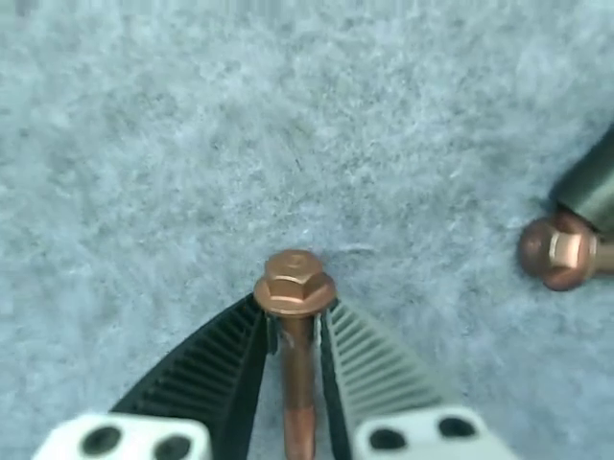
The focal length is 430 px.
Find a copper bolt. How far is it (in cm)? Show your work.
Position in the image: (561, 253)
Edges: (554, 216), (577, 286)
Apparent size = √((577 − 554)² + (286 − 216)²) = 74 px
Real size ≈ 1.8 cm
Depth = focal length × real size ÷ apparent size = 430 × 1.8 ÷ 74 = 10.5 cm
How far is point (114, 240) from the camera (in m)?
0.123
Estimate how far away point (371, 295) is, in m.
0.125
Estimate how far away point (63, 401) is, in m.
0.146
